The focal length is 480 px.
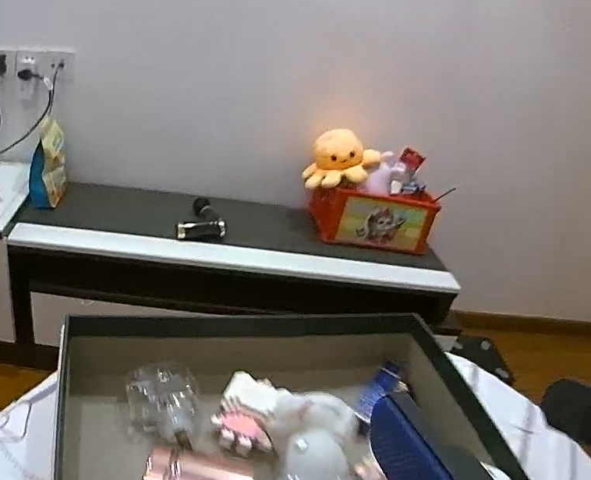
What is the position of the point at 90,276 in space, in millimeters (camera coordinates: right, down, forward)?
(-481, 86, 1062)

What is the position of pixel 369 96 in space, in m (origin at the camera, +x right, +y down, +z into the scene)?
(0.232, -0.414, 1.361)

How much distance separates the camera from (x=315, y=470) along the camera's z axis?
0.767ft

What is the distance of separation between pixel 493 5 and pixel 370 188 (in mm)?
739

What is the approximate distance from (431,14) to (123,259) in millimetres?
1104

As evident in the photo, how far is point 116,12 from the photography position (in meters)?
1.104

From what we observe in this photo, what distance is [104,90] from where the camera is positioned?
1.194 metres

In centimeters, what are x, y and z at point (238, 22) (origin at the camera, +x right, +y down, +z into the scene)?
(-12.4, -58.1, 119.1)

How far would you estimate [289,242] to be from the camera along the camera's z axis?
1.252 meters

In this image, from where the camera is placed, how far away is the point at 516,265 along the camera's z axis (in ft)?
5.854

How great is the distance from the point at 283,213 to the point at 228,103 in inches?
13.89

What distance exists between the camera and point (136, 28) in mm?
1137

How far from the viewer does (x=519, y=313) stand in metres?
1.912

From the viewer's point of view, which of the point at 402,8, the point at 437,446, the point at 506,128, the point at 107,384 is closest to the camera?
the point at 437,446

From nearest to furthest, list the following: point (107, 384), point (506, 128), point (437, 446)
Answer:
1. point (437, 446)
2. point (107, 384)
3. point (506, 128)

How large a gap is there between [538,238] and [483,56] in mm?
758

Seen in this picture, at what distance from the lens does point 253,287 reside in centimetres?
116.0

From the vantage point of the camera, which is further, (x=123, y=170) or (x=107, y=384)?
(x=123, y=170)

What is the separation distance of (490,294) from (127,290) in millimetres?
1404

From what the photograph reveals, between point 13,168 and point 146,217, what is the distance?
0.417 m

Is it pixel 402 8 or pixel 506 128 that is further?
pixel 506 128

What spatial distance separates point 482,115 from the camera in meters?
1.463
